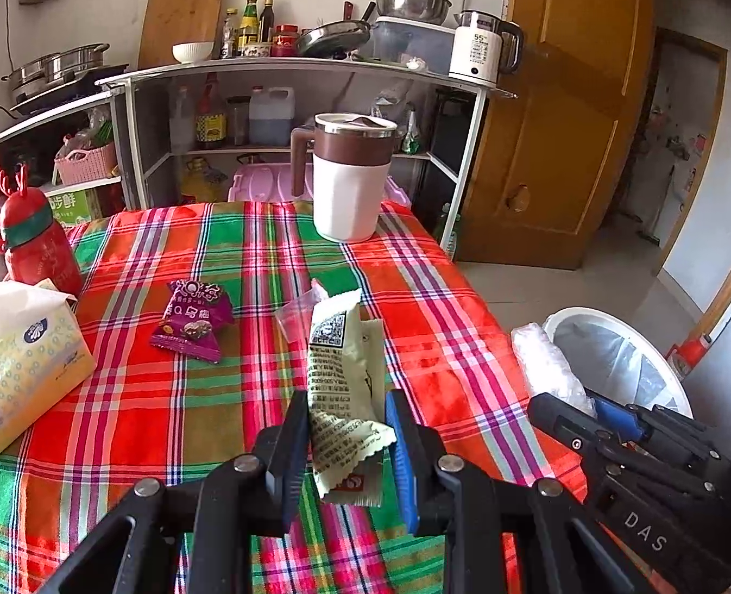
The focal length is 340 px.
the depth at the surface at column 587, row 404?
a. 17 inches
b. 10 inches
c. 6 inches
d. 29 inches
c
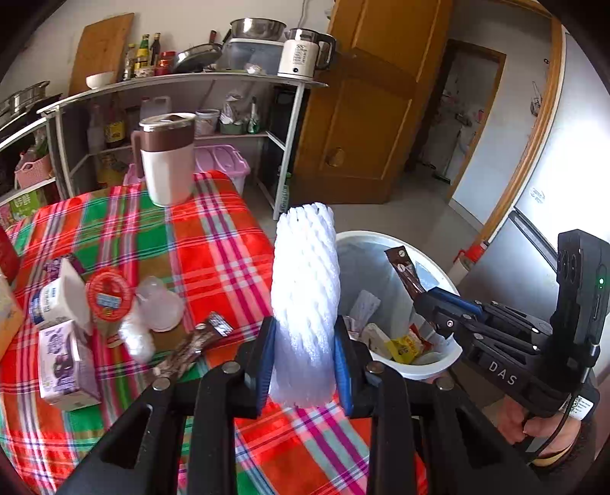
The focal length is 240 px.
the depth at the surface at column 137, row 302?
a. 7 inches
b. 14 inches
a
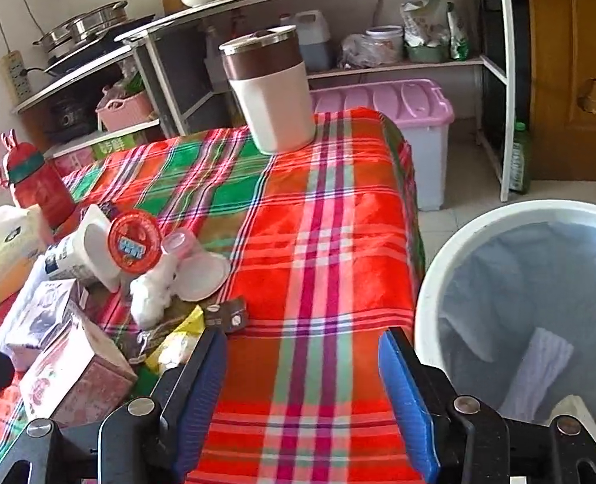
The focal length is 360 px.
the depth at the surface at column 422, row 422?
a. 2 inches
b. 5 inches
c. 3 inches
d. 7 inches
c
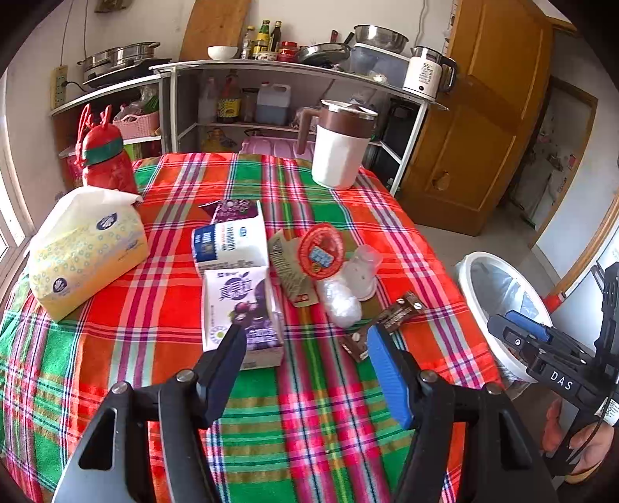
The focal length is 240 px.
the depth at the surface at column 503, row 348?
a. 13 inches
b. 8 inches
c. 3 inches
d. 5 inches
b
